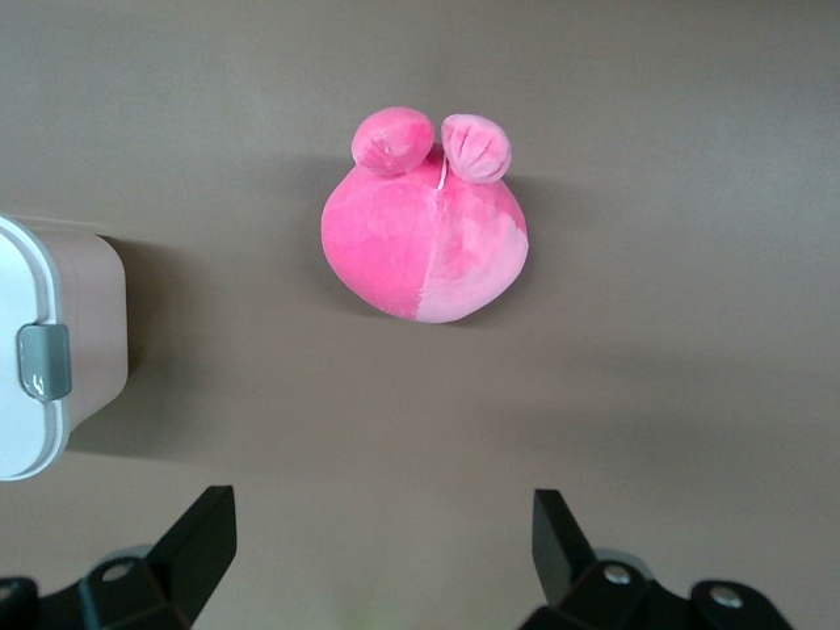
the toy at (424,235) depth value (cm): 39.7
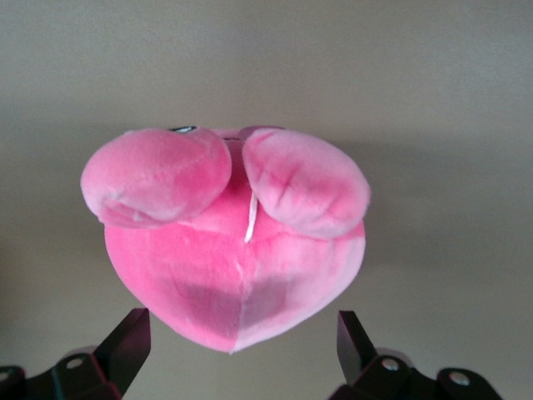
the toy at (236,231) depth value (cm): 15.6
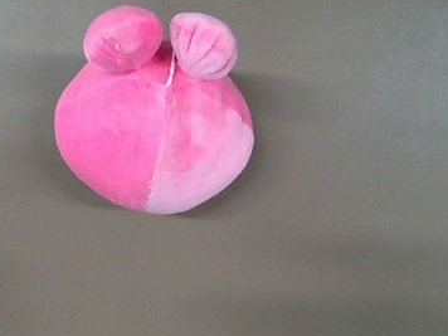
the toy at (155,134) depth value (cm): 39.2
